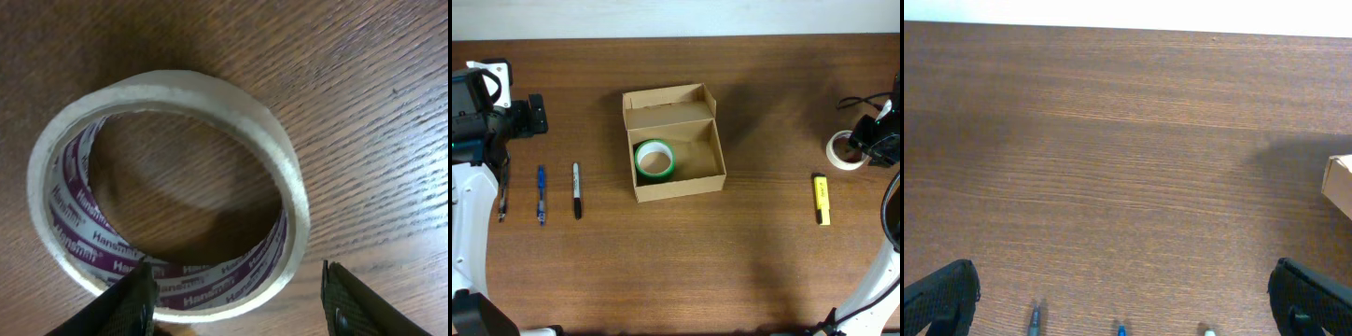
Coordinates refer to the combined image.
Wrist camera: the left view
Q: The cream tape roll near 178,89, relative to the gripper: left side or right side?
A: left
